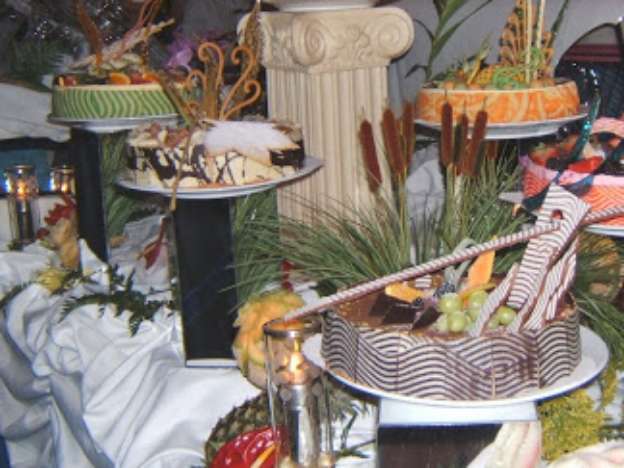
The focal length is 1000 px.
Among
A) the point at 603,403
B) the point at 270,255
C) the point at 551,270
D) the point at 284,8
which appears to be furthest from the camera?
the point at 284,8

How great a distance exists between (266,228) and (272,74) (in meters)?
0.53

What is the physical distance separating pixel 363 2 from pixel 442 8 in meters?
0.91

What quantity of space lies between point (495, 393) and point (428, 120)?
93cm

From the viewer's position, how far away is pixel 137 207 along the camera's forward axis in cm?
214

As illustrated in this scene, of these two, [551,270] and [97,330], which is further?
[97,330]

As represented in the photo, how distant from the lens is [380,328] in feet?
3.00

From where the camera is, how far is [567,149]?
1237mm

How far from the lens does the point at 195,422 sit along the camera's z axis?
138cm

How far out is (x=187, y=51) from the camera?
6.16ft

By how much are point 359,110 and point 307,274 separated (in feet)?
1.96

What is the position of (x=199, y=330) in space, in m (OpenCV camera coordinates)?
(-0.16, 0.14, 1.48)

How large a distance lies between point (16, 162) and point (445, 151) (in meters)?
1.64

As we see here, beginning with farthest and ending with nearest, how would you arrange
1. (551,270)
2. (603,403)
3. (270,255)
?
(270,255), (603,403), (551,270)

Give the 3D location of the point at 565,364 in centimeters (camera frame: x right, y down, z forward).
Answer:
(23, 12, 90)

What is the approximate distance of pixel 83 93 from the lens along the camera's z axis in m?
1.88

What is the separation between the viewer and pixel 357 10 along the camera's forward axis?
179cm

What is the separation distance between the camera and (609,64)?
2.20m

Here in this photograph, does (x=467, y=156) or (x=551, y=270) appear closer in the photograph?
(x=551, y=270)

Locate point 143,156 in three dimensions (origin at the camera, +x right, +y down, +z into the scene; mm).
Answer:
(-245, -114, 1492)

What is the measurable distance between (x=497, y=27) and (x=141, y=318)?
1.32 m

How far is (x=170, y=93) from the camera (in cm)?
151

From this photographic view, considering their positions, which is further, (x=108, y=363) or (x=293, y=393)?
(x=108, y=363)
